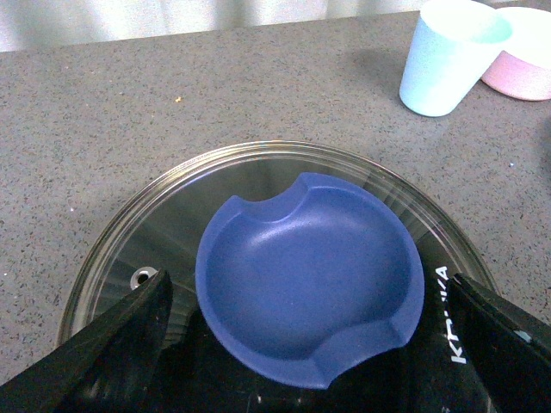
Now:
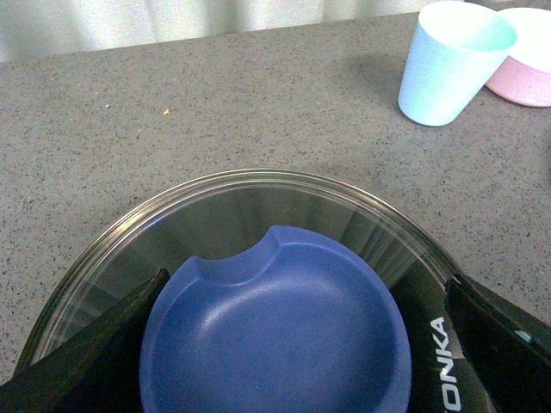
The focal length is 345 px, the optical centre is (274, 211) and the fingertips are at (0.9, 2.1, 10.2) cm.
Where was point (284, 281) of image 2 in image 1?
[314, 218]
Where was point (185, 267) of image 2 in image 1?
[226, 204]
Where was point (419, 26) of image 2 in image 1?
[420, 20]
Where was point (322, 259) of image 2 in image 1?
[347, 201]
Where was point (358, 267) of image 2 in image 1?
[379, 208]
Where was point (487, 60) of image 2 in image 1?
[484, 53]
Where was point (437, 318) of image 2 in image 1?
[440, 267]
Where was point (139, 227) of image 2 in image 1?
[161, 196]
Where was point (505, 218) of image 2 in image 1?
[500, 202]
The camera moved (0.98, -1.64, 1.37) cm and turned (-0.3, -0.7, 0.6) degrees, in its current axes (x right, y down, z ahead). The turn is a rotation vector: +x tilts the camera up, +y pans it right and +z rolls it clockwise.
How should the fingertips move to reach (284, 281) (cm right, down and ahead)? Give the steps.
Same point in image 1: (314, 218)
Lens distortion: small
With the camera's turn undone = (314, 218) rotated by (0.3, 0.7, -0.6) degrees = (318, 216)
Parallax in y = 216 - 281 = -65 px
Pixels from centre = 216 - 211 = 5 px
Depth = (focal length · move down - pixels from centre · move ahead) / parallax = (345 · (-1.64) - 5 · 1.37) / (-65) = (-565.8 - 6.85) / (-65) = -572.65 / (-65) = 8.8 cm
Right of the camera = (x - centre x) · depth / focal length = (284 - 274) · 8.8 / 345 = 0.3 cm
Down from the camera = (y - centre y) · depth / focal length = (281 - 211) · 8.8 / 345 = 1.8 cm
Offset = (right, down, depth) - fingertips = (0.3, 1.8, 8.8) - (0.9, 2.1, 10.2) = (-0.6, -0.3, -1.4) cm
Is that point where the fingertips would close? yes
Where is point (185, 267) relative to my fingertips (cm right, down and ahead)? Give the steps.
Same point in image 1: (226, 204)
Lens distortion: small
With the camera's turn undone = (226, 204) rotated by (0.3, 0.7, -0.6) degrees = (230, 203)
Parallax in y = 203 - 267 = -64 px
Pixels from centre = 203 - 211 = -8 px
Depth = (focal length · move down - pixels from centre · move ahead) / parallax = (345 · (-1.64) - (-8) · 1.37) / (-64) = (-565.8 - (-10.96)) / (-64) = -554.84 / (-64) = 8.7 cm
Right of the camera = (x - centre x) · depth / focal length = (185 - 274) · 8.7 / 345 = -2.2 cm
Down from the camera = (y - centre y) · depth / focal length = (267 - 211) · 8.7 / 345 = 1.4 cm
Offset = (right, down, depth) - fingertips = (-2.2, 1.4, 8.7) - (0.9, 2.1, 10.2) = (-3.1, -0.7, -1.5) cm
Is that point where the fingertips would close? maybe
